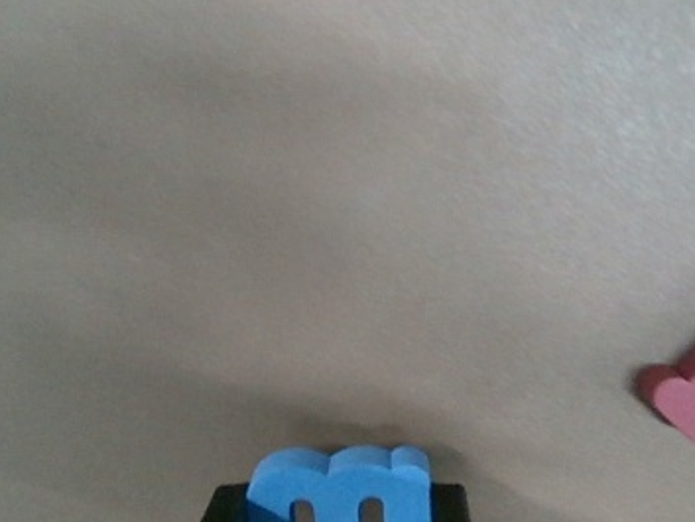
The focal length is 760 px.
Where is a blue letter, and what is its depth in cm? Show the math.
Position in the image: (339, 505)
Opposite edges: (246, 510), (430, 507)
Size in the image = √((430 − 246)² + (510 − 507)²) = 184 px
Real size ≈ 3.5 cm
Depth = focal length × real size / size in the image = 760 × 3.5 / 184 = 14.5 cm
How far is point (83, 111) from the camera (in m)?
0.148
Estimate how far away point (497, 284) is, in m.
0.155
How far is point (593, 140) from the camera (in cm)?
14.9
